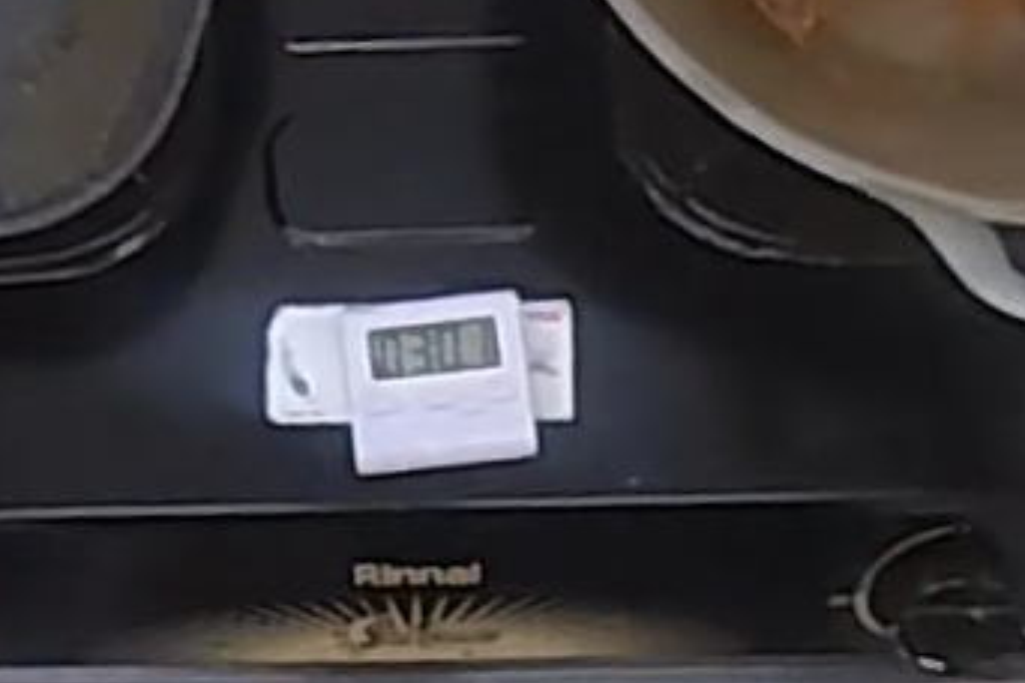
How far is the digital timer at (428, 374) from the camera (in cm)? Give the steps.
Edge pixels: (346, 385), (532, 385)
Physical span ≈ 5.9 cm
Apparent span = 532 − 346 = 186 px
Focal length ≈ 1900 px
Depth = focal length × physical span / apparent span = 1900 × 5.9 / 186 = 60.3 cm
